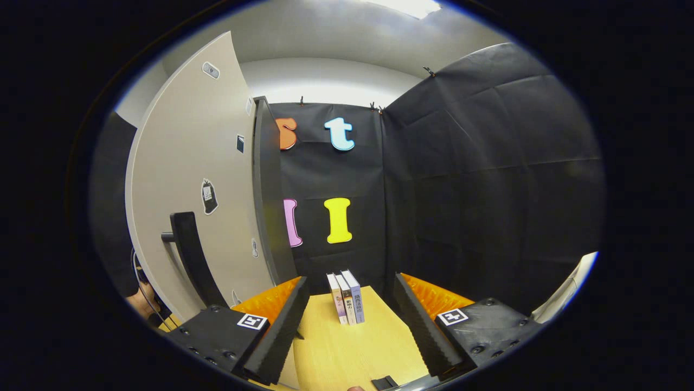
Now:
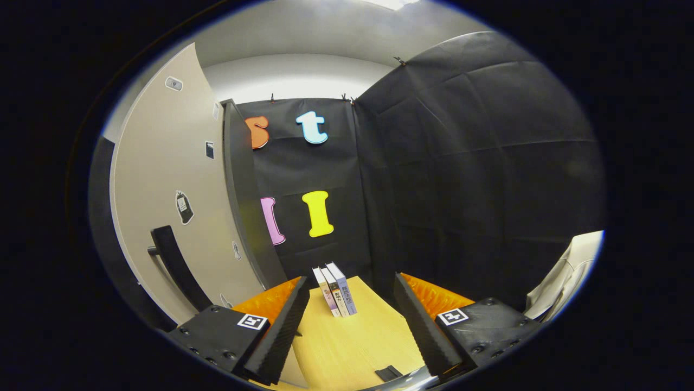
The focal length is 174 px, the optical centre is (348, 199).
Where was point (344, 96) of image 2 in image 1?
[372, 105]
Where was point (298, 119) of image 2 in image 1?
[326, 124]
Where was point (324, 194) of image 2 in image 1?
[346, 202]
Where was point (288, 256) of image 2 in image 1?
[304, 259]
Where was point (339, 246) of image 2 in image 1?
[356, 255]
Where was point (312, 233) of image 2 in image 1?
[330, 239]
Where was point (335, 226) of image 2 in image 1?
[353, 234]
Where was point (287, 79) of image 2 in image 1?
[317, 83]
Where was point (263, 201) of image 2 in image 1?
[286, 202]
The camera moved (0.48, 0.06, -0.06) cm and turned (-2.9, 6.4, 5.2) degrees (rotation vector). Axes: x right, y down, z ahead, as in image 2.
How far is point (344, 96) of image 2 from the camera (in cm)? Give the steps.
Match in image 1: (372, 105)
Lens distortion: too large to triangulate
Estimated depth: about 30.6 cm
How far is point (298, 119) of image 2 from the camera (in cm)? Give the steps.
Match in image 1: (326, 124)
Lens distortion: too large to triangulate
Estimated depth: about 26.5 cm
